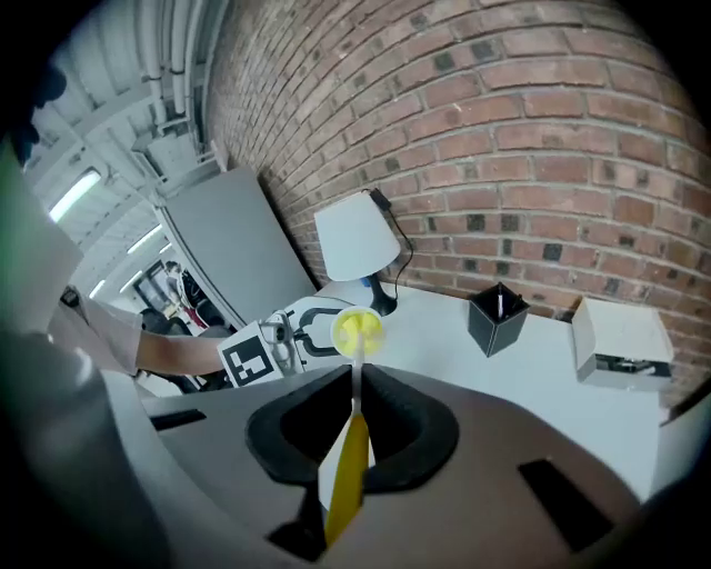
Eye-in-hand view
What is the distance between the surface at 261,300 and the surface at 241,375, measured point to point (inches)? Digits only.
33.4

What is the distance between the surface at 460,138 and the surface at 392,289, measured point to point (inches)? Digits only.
19.9

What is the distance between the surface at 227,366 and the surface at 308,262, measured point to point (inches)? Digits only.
40.9

